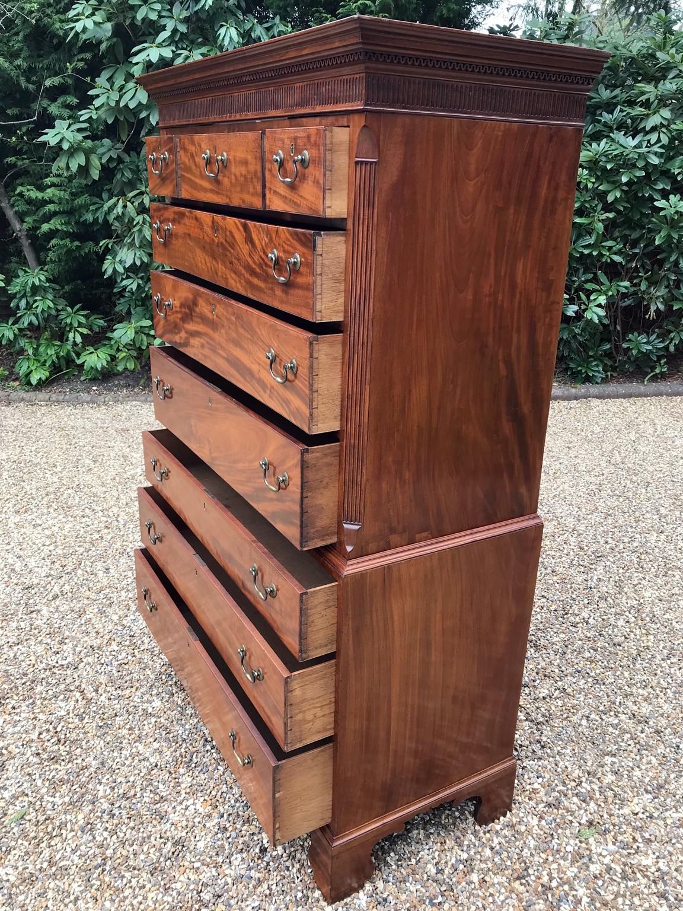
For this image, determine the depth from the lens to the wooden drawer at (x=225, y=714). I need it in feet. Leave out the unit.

9.1

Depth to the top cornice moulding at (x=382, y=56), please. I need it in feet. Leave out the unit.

6.6

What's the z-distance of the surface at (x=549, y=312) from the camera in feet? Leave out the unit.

8.0

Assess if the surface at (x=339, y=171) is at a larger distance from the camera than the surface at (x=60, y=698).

No

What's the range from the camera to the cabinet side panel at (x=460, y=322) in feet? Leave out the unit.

7.6

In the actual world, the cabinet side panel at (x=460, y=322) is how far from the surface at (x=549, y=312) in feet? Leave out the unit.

0.8

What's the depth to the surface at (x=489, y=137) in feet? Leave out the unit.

7.2

